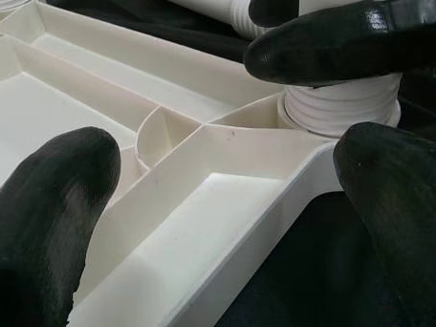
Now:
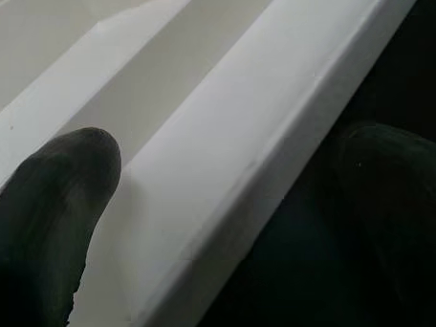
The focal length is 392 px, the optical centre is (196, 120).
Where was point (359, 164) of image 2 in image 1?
on the gripper
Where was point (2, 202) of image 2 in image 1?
on the gripper
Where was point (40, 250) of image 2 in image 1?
on the gripper
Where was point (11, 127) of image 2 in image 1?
out of view
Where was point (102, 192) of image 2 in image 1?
on the gripper
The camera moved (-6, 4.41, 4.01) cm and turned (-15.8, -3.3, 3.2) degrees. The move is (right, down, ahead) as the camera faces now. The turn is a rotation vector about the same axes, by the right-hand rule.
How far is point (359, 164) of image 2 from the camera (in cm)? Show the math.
In image 1: it moves with the camera, so can't triangulate
Estimated depth ≈ 8.7 cm
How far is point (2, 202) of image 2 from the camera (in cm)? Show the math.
In image 1: it moves with the camera, so can't triangulate
Estimated depth ≈ 6.3 cm
